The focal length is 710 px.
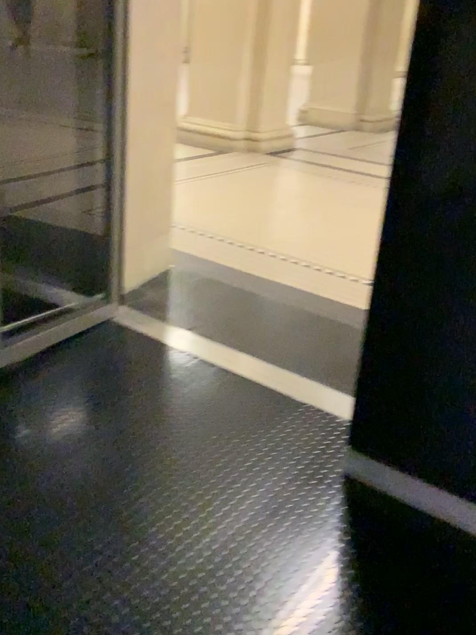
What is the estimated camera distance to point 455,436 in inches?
81.9

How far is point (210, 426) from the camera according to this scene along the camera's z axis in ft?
8.41

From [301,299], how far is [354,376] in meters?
1.38

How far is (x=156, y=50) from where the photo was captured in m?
3.27

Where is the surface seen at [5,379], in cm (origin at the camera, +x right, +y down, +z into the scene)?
(-91, 24, 279)

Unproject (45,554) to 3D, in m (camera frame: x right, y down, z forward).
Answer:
(-0.52, 0.64, 1.98)

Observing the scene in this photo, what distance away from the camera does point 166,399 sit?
2.71 metres

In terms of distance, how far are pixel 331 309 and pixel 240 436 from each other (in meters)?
1.23

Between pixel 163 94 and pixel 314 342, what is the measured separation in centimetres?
140

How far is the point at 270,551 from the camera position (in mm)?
2041

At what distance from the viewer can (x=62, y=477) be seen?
228 centimetres

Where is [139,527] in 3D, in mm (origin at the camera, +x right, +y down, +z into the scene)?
(-283, 603, 2096)

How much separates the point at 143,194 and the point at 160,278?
0.49 meters

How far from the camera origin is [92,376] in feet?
9.28

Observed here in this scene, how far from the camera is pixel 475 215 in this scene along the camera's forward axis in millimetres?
1869

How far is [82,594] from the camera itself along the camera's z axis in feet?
6.16
